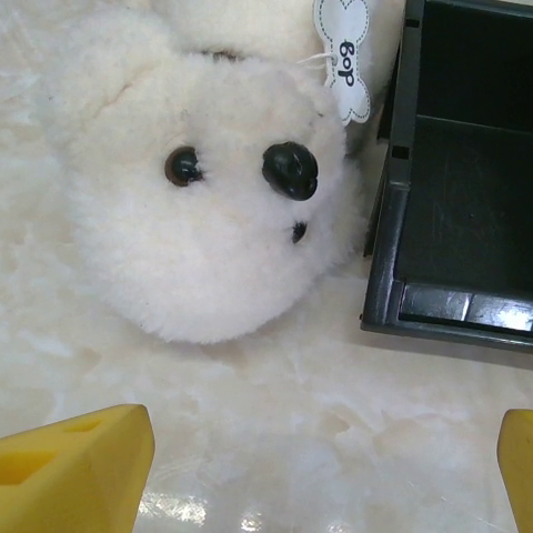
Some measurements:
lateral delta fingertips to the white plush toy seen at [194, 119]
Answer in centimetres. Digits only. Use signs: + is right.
-4.3

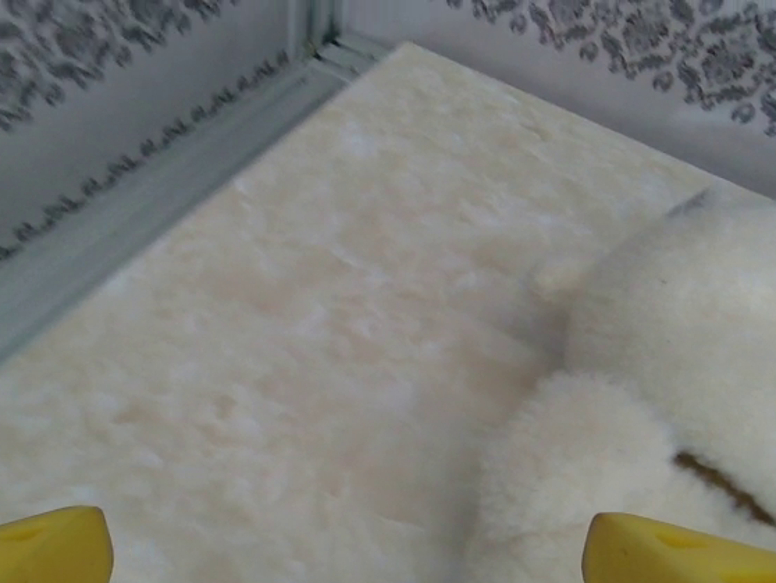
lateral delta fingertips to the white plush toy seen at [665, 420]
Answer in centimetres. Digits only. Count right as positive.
11.0

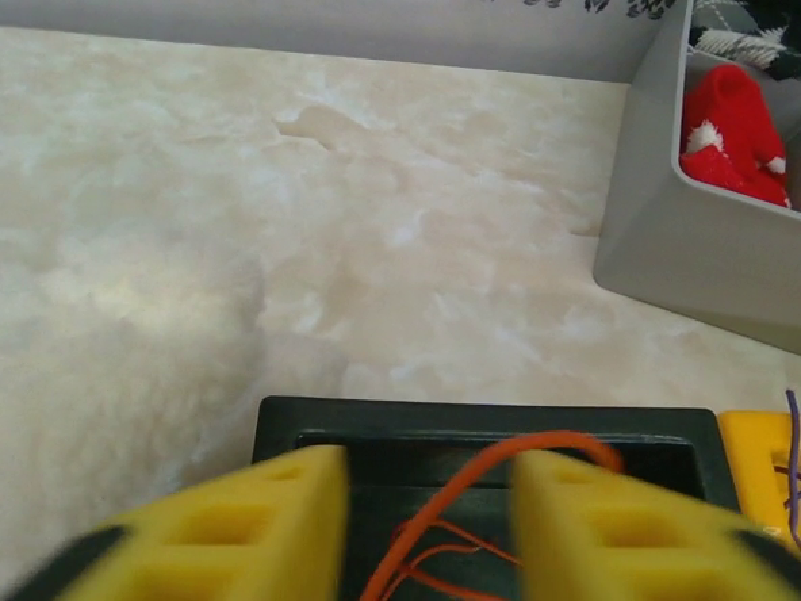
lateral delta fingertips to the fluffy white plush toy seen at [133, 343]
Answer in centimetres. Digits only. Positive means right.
-11.8

